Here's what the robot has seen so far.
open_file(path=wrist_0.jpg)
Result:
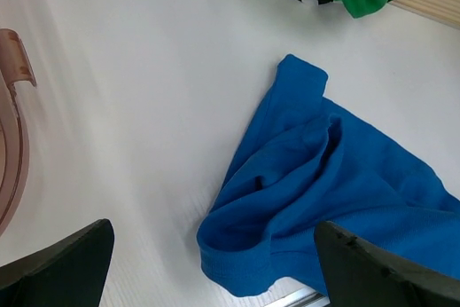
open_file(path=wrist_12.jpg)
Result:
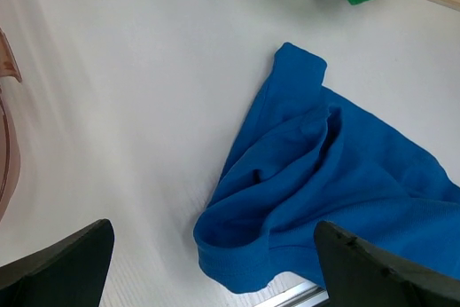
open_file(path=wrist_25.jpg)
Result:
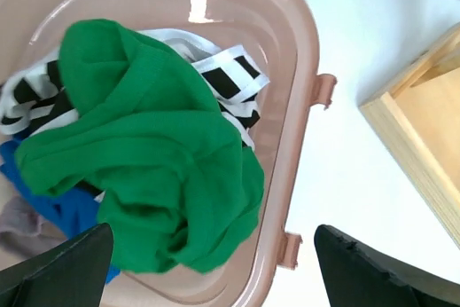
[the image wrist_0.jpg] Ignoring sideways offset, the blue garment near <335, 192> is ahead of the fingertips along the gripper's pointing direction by 5.1 inches.
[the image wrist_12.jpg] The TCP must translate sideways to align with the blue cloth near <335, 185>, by 4.2 inches right.
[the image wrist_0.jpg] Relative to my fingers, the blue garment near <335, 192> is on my right.
